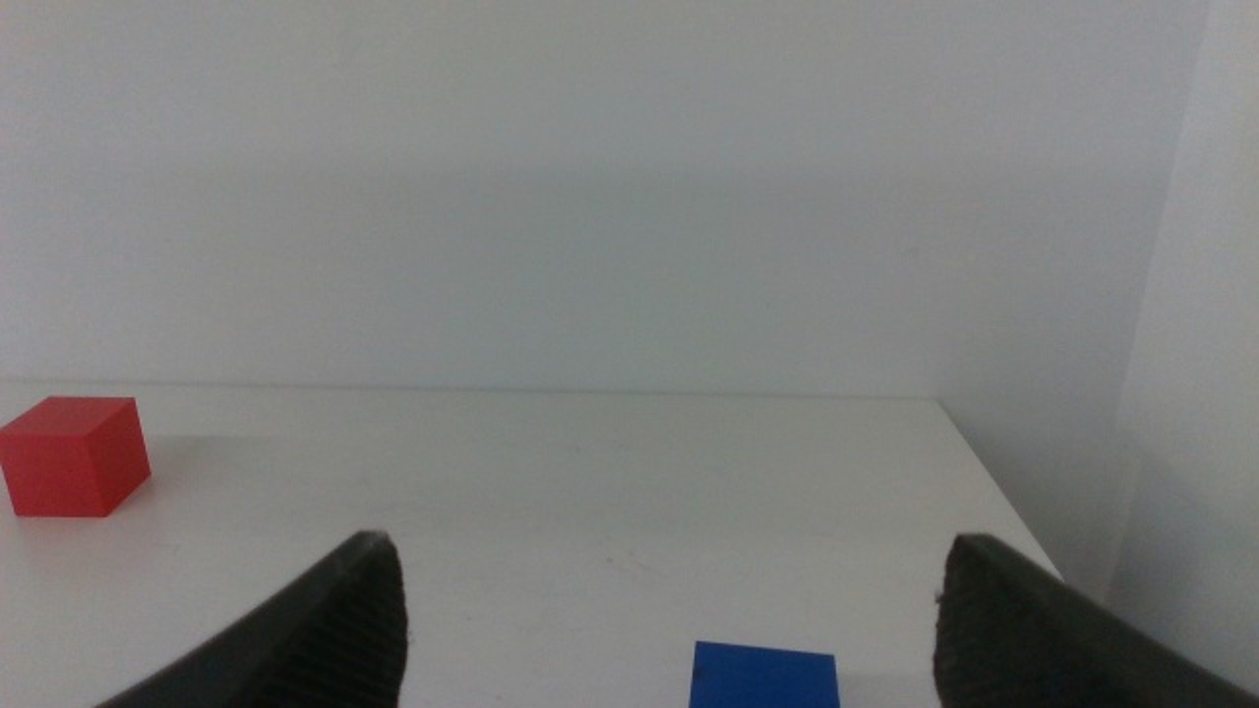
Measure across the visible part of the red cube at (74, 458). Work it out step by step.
Actual size ≈ 6.8 cm
Edges: (74, 398), (74, 516)
Size in pixels = 516 - 398 = 118 px
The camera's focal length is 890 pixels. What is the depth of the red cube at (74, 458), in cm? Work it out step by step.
Distance from the camera = focal length · actual size / size in pixels = 890 · 6.8 / 118 = 51.3 cm
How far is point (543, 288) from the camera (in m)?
0.64
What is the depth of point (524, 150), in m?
0.61
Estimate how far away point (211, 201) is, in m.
0.63
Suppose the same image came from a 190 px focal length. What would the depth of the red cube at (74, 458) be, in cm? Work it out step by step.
Distance from the camera = focal length · actual size / size in pixels = 190 · 6.8 / 118 = 10.9 cm
